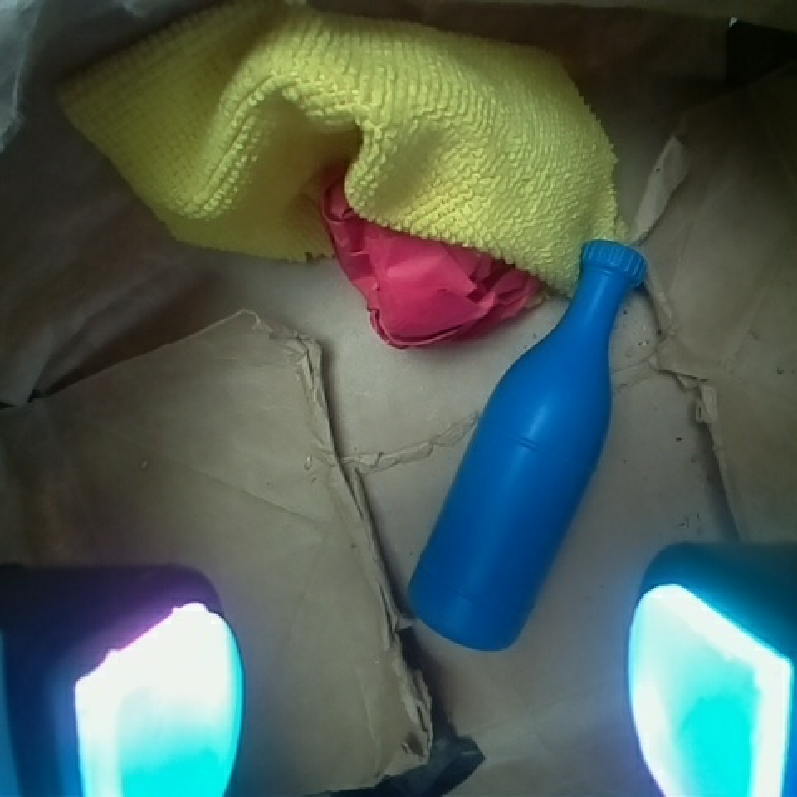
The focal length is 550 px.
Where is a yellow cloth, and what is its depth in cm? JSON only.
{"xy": [405, 133], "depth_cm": 9.8}
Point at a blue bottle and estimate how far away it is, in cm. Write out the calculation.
Position in the image: (523, 467)
Edge pixels: (451, 640), (624, 246)
Apparent size = sqrt((624 - 451)^2 + (640 - 246)^2) = 430 px
Physical size ≈ 11.7 cm
Depth = focal length * physical size / apparent size = 550 * 11.7 / 430 = 15.0 cm
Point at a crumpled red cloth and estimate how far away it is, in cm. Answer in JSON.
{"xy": [422, 273], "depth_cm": 13.2}
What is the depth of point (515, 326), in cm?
17.5
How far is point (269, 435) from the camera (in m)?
0.185
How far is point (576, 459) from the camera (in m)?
0.147
